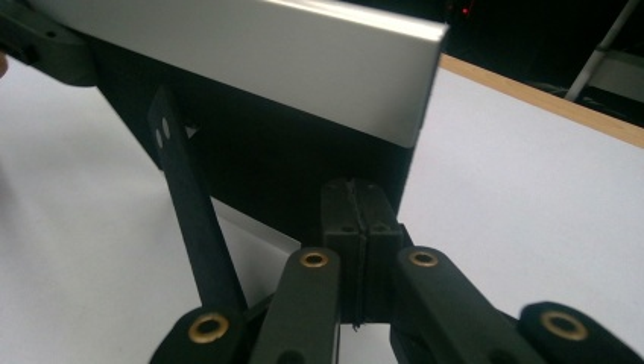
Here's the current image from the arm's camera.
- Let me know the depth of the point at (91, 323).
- 16.7 centimetres
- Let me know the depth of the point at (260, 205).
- 17.9 centimetres
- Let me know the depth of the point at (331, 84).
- 7.8 centimetres
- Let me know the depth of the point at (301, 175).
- 12.5 centimetres
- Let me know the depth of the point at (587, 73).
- 136.4 centimetres
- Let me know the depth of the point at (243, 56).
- 10.3 centimetres
